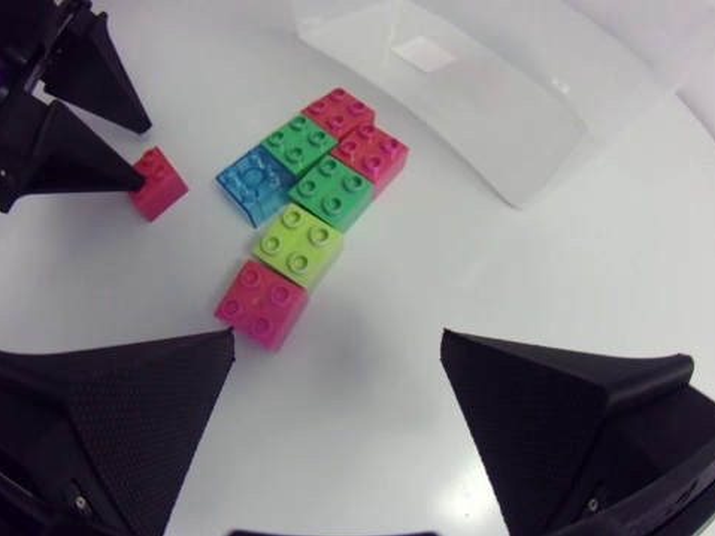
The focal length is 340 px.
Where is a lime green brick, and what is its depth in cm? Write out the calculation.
Pixel: (300, 244)
Opposite edges: (282, 272), (318, 219)
Size in the image = sqrt((318 - 282)**2 + (272 - 219)**2) = 64 px
Real size ~ 3.1 cm
Distance = focal length * real size / size in the image = 340 * 3.1 / 64 = 16.5 cm
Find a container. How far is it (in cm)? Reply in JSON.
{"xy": [526, 75], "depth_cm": 23.7}
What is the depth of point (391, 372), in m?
0.154
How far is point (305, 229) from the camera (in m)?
0.161
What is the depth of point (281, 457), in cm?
13.8
